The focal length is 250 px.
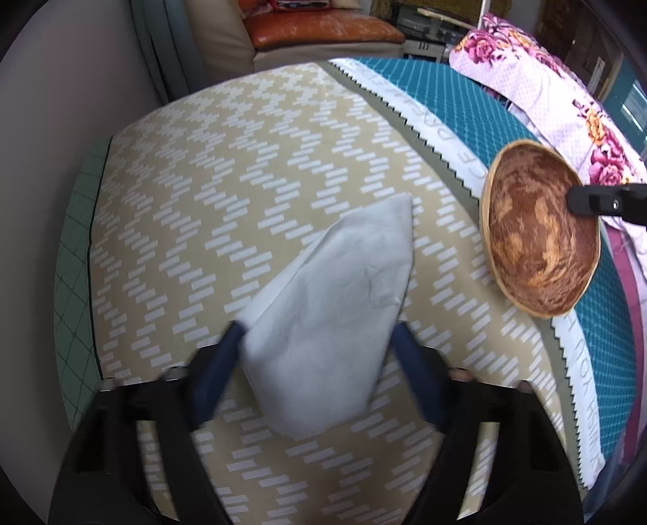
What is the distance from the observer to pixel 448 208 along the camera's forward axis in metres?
0.153

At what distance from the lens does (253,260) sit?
0.137m

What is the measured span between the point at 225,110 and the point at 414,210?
0.200 m

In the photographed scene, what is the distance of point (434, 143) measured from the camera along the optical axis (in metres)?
0.181

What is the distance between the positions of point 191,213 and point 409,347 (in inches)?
6.01

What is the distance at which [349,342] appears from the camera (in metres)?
0.117

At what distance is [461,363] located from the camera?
0.370 ft

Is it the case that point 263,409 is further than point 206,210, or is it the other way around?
point 206,210

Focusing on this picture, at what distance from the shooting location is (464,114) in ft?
0.685

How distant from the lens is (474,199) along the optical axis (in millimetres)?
158

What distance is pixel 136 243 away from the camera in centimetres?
14.3

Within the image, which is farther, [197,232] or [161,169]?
[161,169]

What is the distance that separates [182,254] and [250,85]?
0.214m

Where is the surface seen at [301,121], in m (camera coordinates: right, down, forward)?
(-0.013, -0.121, 0.187)

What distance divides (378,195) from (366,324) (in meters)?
0.084

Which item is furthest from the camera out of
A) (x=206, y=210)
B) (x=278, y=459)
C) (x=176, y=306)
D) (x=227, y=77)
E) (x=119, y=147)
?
(x=227, y=77)

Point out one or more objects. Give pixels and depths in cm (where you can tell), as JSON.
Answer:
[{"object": "bowl", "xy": [538, 230]}, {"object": "tan zigzag cloth", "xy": [201, 181], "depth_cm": 16.2}]

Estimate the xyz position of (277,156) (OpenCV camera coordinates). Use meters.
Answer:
(-0.029, -0.078, 0.170)
